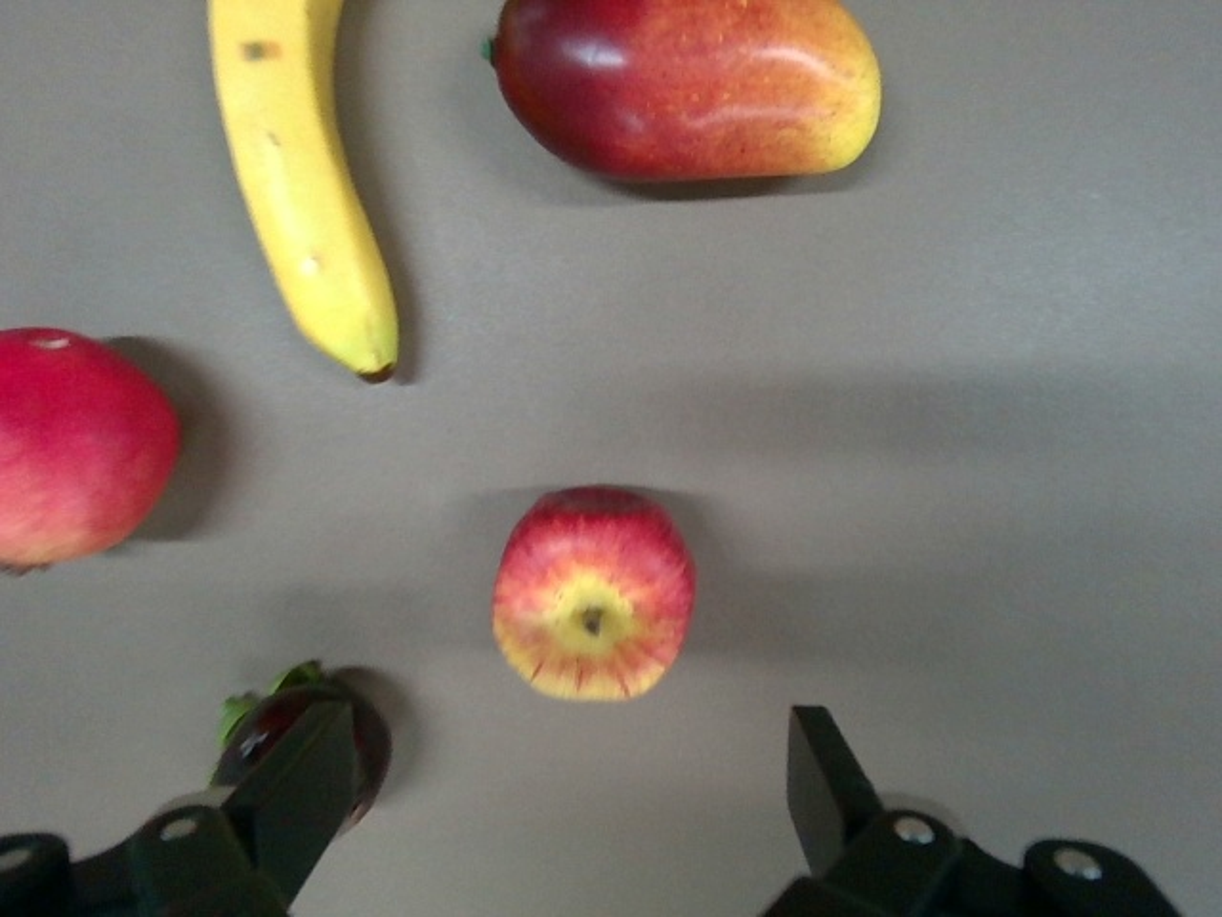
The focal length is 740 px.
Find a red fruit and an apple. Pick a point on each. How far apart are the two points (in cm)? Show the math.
Red fruit: pixel (86, 421), depth: about 23.5 cm
Apple: pixel (596, 577), depth: about 22.7 cm
Offset in the image plane: about 17.1 cm
Depth offset = 23.5 - 22.7 = 0.8 cm
Total distance = sqrt(offset in the image plane^2 + depth offset^2) = sqrt(17.1^2 + 0.8^2) = 17.1 cm
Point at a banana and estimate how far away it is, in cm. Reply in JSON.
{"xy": [273, 46], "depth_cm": 23.2}
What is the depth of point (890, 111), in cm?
26.0
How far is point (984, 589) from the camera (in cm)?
28.6
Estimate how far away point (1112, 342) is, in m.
0.27
